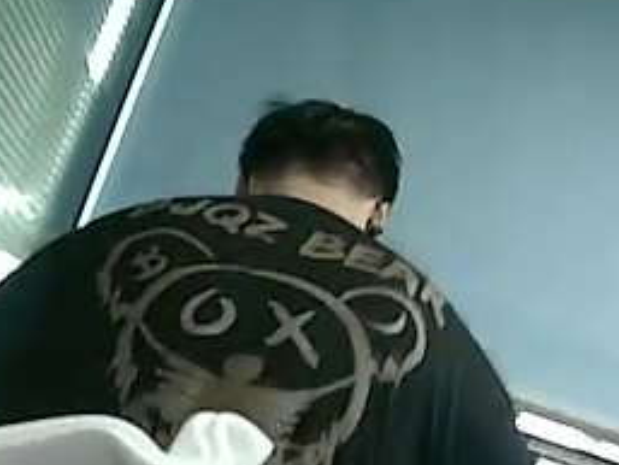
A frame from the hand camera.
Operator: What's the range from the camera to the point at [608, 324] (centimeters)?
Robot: 214 centimeters
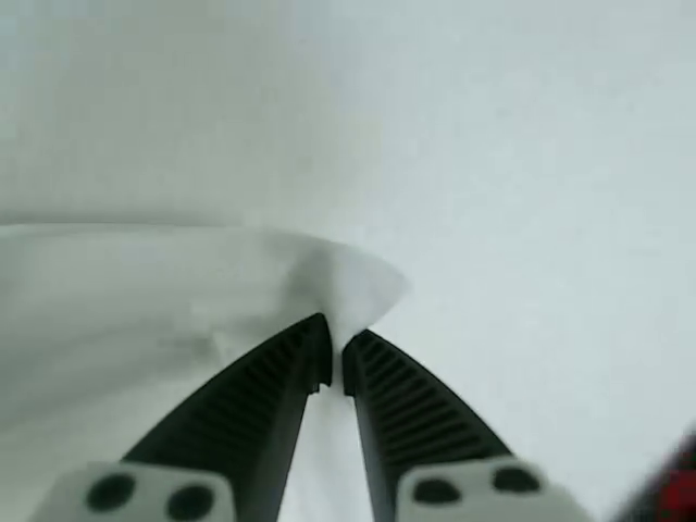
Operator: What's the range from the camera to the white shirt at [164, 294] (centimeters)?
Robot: 15 centimeters
